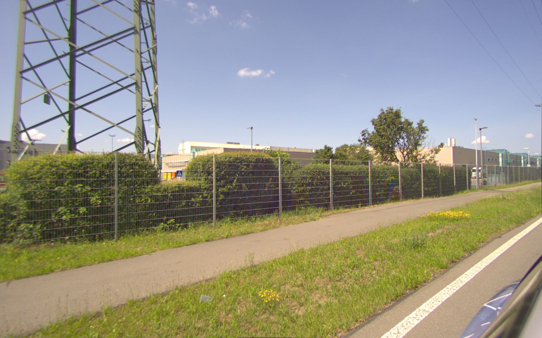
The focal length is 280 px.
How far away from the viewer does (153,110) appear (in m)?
13.0

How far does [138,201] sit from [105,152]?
1.53 m

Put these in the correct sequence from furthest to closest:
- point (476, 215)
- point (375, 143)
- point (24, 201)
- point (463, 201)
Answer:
1. point (375, 143)
2. point (463, 201)
3. point (476, 215)
4. point (24, 201)

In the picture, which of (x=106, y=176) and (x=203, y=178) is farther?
(x=203, y=178)

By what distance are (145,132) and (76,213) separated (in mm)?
4062

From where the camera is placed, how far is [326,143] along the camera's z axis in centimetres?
5355

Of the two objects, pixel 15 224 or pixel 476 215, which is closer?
pixel 15 224

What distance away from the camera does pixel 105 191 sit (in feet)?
23.5

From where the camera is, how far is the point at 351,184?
12.3 meters

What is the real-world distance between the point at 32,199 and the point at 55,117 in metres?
3.37

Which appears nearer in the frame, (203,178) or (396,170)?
(203,178)

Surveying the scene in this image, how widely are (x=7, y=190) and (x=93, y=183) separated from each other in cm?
185

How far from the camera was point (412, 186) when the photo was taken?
15.5m

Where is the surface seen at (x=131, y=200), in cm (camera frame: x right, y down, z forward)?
(-356, 87, 736)

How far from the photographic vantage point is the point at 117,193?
21.8 feet

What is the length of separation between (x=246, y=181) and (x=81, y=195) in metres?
4.58

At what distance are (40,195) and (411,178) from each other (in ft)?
52.8

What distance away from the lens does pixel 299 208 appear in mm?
10284

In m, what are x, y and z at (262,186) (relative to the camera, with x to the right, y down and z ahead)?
(-0.16, 0.72, 10.09)

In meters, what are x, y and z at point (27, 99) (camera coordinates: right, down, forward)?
(-8.02, -2.15, 9.38)

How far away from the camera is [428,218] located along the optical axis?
8.43 m

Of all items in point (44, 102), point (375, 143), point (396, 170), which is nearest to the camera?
point (44, 102)

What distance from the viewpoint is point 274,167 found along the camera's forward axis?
993 centimetres
